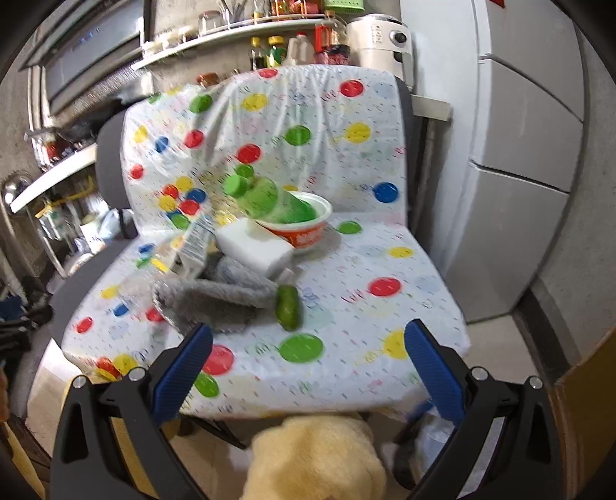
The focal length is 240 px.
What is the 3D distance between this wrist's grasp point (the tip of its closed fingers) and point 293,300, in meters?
0.171

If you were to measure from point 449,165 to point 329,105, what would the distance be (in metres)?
0.364

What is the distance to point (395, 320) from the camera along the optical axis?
288mm

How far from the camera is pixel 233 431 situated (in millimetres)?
532

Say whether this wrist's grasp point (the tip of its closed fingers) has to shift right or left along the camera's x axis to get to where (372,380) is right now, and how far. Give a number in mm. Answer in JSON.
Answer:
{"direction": "right", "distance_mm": 71}

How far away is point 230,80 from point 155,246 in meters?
0.413

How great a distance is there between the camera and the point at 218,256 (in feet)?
1.052

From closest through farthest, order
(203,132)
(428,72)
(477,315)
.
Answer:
(203,132) → (428,72) → (477,315)

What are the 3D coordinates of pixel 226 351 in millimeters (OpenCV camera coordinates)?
(-99, 112, 262)

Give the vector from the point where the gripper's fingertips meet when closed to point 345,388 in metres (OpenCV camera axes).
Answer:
(0.040, 0.105, 0.102)

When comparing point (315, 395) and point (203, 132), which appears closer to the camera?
point (315, 395)

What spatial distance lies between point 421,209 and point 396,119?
32.7 cm

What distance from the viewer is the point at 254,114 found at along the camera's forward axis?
0.403 metres

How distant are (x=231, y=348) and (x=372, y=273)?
9.35 inches

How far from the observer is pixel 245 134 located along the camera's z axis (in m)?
0.417

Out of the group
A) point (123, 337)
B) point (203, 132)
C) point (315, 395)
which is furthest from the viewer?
point (203, 132)

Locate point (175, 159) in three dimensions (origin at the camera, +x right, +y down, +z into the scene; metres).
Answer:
(-0.286, -0.217, 0.424)

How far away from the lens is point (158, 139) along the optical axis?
40.9 centimetres

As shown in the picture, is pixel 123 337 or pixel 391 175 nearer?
pixel 123 337

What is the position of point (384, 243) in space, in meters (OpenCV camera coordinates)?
(0.145, -0.031, 0.435)

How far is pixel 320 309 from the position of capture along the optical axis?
315 mm

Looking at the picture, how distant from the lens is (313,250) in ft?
1.424

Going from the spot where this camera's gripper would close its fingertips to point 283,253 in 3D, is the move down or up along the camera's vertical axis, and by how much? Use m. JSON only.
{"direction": "up", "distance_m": 0.046}

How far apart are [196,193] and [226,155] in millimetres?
110

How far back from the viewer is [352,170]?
45.4cm

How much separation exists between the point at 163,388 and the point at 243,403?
0.702ft
